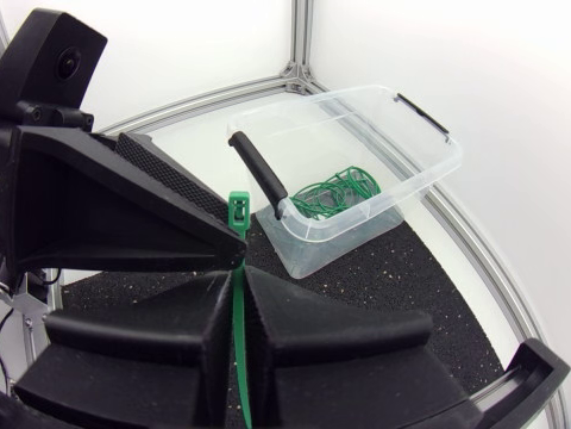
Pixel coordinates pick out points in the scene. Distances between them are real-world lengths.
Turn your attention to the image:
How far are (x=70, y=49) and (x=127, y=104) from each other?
574 millimetres

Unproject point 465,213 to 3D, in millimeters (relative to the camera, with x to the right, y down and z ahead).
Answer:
(360, 4, 449)

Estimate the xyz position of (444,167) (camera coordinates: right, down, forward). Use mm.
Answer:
(198, -54, 289)

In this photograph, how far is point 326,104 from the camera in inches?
14.30

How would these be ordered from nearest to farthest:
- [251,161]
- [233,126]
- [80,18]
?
1. [251,161]
2. [233,126]
3. [80,18]

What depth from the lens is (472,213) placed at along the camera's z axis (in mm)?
440

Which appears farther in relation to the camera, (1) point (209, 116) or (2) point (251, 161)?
(1) point (209, 116)

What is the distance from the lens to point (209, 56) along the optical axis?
0.563 m

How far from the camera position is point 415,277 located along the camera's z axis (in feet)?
1.292

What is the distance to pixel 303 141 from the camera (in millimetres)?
391

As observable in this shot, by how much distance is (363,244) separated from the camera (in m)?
0.424

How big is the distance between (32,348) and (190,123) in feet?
1.944

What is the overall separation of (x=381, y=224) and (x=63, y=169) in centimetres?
38.6

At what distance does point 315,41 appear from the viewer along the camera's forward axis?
2.027 feet

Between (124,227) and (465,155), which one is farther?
(465,155)

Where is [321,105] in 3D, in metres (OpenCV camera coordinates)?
(0.055, -0.152, 0.360)

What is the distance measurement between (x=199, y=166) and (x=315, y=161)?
236mm

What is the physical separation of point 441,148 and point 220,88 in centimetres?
55.3

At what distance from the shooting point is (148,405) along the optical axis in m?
0.028

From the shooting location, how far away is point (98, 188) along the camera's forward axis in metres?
0.074

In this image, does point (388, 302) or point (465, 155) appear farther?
point (465, 155)

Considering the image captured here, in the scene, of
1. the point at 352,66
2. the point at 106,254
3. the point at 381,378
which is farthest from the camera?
the point at 352,66

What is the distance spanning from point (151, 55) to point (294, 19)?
37.8 centimetres
